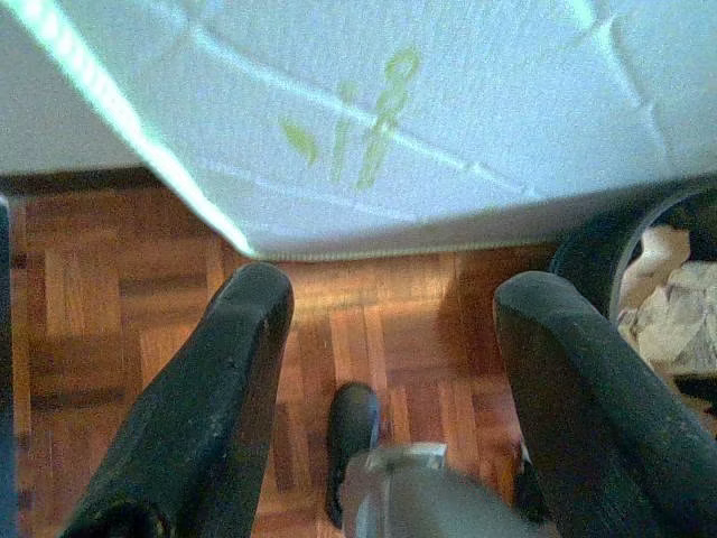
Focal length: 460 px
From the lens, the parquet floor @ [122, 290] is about 65.8 cm away.
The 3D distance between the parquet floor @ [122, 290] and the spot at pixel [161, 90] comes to 53.1 cm.
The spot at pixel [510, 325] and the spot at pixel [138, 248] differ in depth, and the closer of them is the spot at pixel [510, 325].
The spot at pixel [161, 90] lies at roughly 20.4 cm from the camera.
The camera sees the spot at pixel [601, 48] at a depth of 20.0 cm.
